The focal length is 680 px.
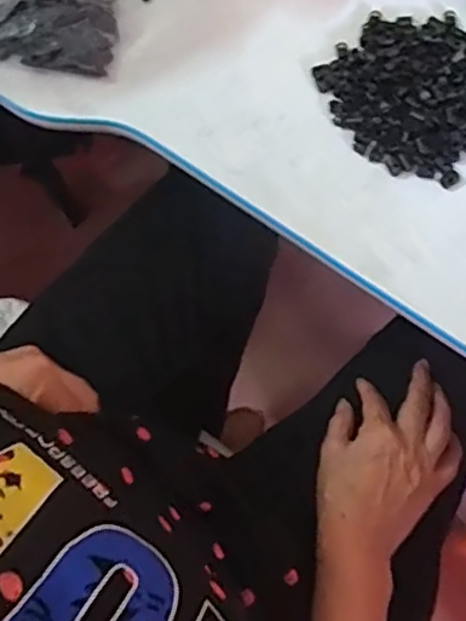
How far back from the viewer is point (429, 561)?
0.57 metres

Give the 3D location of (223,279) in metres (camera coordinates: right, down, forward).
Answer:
(-0.008, -0.036, 0.671)

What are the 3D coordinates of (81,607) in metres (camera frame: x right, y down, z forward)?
(-0.051, 0.097, 0.262)

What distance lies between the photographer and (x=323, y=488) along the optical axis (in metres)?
0.53

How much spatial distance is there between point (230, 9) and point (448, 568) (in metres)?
0.81

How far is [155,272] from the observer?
66.5 cm

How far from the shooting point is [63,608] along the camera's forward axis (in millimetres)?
258

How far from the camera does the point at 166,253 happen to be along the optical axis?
0.66 m

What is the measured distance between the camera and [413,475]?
528 mm

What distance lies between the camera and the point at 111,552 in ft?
0.93

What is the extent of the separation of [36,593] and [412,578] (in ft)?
1.27

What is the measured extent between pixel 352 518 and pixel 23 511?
0.955ft

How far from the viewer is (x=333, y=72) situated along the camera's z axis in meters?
0.54

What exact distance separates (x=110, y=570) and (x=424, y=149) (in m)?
0.38

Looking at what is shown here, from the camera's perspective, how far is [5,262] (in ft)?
4.02

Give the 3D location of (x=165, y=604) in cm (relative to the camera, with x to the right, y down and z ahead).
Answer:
(-2.4, 10.3, 27.7)
